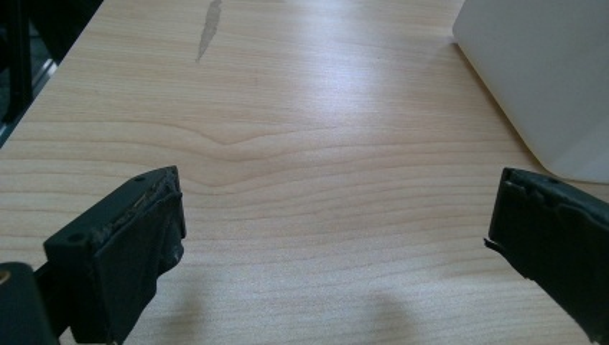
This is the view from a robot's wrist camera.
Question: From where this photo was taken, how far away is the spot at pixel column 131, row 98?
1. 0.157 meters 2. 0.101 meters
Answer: 1

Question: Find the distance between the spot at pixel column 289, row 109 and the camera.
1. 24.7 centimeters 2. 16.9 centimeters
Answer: 2

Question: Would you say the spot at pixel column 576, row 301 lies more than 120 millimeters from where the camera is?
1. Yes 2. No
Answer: 2

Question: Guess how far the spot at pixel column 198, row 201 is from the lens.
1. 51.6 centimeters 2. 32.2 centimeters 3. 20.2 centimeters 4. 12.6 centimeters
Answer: 4

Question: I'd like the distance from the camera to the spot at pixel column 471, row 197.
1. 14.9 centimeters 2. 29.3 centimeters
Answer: 1

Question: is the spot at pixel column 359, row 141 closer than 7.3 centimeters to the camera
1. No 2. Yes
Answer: 1

